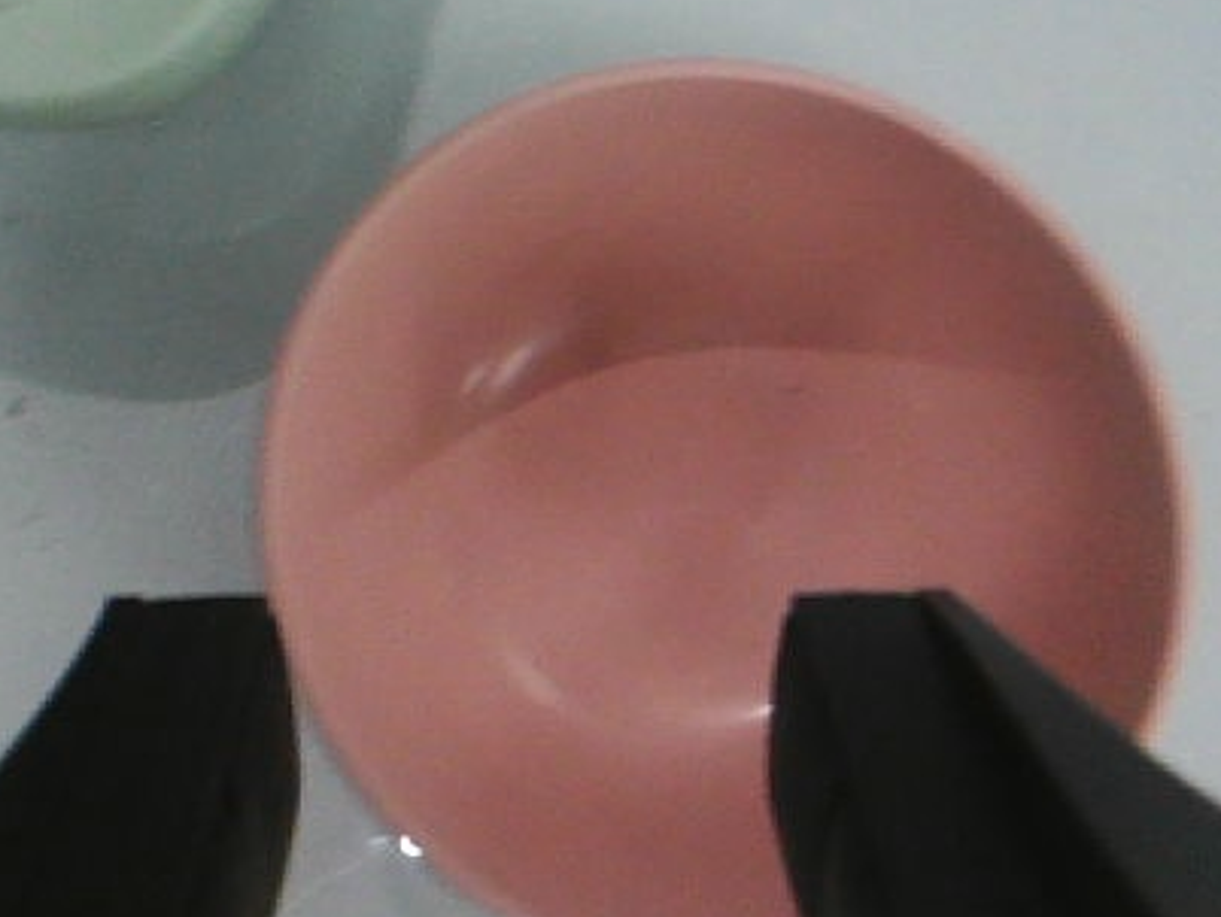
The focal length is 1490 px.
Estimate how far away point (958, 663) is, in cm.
10.0
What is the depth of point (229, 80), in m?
0.292
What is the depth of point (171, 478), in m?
0.281
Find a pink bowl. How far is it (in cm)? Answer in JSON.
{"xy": [694, 347], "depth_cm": 26.1}
